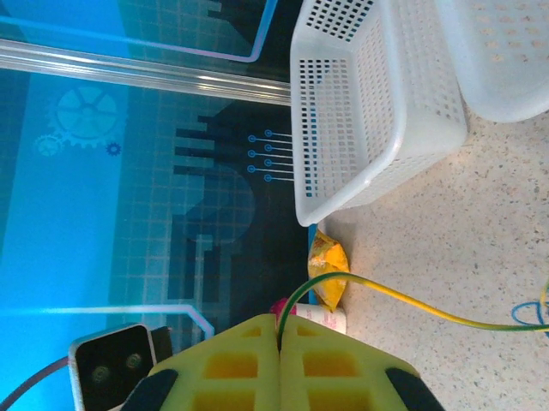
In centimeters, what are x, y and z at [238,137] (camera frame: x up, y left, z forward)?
(16.4, 8.6, 77.1)

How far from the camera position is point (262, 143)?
2.566 feet

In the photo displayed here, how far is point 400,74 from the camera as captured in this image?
26.8 centimetres

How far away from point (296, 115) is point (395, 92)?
28.4 cm

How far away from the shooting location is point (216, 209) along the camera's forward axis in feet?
2.391

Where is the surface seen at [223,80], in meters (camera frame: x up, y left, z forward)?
(0.293, 0.118, 0.758)

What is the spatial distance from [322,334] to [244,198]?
67.7 cm

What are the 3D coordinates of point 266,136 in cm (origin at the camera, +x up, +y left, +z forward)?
(17.0, 2.2, 78.8)

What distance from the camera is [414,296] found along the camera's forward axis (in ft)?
1.266

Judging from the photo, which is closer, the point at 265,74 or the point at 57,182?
the point at 57,182

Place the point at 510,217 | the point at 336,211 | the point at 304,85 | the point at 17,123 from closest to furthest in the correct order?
the point at 510,217 → the point at 304,85 → the point at 336,211 → the point at 17,123

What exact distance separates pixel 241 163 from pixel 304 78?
26.4 cm

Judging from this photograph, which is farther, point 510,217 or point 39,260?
point 39,260

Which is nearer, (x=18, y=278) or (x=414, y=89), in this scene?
(x=414, y=89)

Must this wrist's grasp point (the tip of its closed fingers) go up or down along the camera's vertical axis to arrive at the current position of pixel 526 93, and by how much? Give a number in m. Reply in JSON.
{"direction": "up", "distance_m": 0.090}

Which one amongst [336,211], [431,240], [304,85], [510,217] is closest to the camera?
[510,217]

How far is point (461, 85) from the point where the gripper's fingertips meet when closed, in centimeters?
18.4

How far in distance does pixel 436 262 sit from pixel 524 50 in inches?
8.73

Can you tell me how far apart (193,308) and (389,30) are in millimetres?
596

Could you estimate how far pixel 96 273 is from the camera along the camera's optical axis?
64.9 centimetres

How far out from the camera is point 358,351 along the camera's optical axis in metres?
0.070

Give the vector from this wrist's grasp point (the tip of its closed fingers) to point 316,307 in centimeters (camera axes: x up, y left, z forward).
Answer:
(-12.3, -6.3, 44.3)

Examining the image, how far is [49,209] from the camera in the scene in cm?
64.7

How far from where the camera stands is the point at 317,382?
0.198 feet

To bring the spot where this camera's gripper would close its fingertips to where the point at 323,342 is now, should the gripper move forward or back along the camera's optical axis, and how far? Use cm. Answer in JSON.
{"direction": "back", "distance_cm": 1.9}

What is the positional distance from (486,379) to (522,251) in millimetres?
118

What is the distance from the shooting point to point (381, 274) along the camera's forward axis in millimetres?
455
